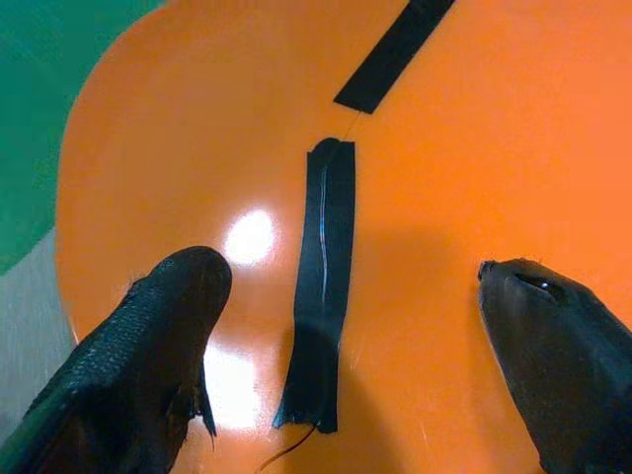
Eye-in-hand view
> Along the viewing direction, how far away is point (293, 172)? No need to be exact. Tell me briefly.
About 14 cm.
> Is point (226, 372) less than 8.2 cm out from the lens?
No.
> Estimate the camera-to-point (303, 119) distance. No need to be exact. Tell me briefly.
Looks like 15 cm.
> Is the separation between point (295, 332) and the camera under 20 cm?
Yes.
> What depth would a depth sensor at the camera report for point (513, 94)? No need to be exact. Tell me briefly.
It's 13 cm away.
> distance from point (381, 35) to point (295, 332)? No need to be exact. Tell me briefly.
I'd say 12 cm.
